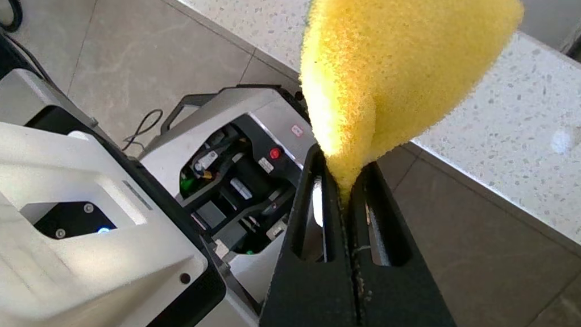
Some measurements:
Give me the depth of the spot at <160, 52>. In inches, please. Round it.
51 in
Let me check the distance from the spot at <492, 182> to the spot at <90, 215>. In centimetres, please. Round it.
38 cm
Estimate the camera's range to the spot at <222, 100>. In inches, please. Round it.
39 in
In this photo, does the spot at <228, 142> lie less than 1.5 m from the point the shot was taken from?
yes
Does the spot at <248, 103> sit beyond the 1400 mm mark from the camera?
no
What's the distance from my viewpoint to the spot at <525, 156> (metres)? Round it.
0.25 m
